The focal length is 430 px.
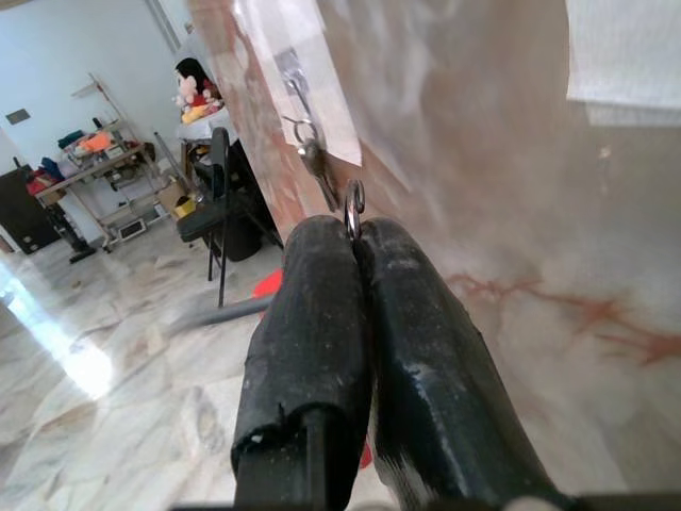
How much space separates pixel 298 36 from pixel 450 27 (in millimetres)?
110

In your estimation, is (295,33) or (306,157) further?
(306,157)

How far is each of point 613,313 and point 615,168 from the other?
0.047m

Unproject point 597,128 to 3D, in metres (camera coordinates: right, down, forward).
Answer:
(0.067, -0.031, 0.108)

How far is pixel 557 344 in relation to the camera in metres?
0.158

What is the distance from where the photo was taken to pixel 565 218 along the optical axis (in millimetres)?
130

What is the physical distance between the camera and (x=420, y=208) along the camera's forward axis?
205 mm

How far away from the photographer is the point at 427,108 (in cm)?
16.8

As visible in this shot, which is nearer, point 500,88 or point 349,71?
point 500,88

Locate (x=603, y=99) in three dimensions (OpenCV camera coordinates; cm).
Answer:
(6.6, -3.7, 10.4)

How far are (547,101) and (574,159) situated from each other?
0.018 metres

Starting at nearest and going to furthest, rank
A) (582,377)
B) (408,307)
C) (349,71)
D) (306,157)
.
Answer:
(408,307), (582,377), (349,71), (306,157)

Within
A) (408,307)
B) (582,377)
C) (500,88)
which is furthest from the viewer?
(582,377)

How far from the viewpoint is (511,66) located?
0.124 meters

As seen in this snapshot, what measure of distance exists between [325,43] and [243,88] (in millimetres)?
176

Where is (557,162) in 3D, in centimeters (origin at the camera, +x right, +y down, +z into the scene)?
(6.5, -2.6, 12.4)

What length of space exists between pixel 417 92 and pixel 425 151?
2.5 centimetres

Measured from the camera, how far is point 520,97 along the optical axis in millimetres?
126

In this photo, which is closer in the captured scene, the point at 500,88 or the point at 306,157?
the point at 500,88

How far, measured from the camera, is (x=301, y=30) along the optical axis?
0.715ft

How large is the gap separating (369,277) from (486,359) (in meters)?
0.022

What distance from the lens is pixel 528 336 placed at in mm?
173

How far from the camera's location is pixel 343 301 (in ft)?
0.206
